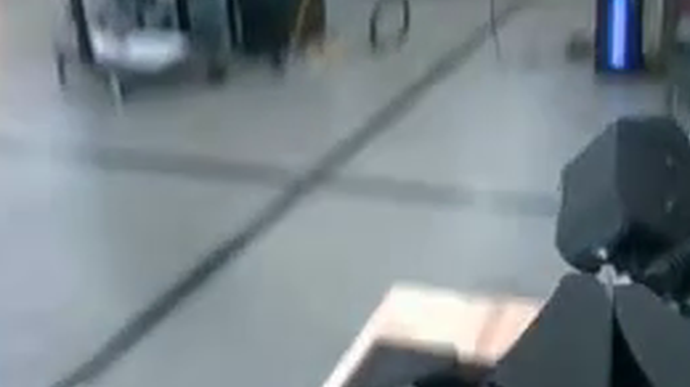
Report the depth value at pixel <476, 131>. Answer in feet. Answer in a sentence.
Pixel <476, 131> sits about 11 ft away.
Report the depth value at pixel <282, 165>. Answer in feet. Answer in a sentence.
Pixel <282, 165> sits about 11 ft away.
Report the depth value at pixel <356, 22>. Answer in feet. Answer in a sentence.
Pixel <356, 22> sits about 17 ft away.
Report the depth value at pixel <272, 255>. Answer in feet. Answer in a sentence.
Pixel <272, 255> sits about 9 ft away.
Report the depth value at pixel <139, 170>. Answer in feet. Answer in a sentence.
Pixel <139, 170> sits about 11 ft away.
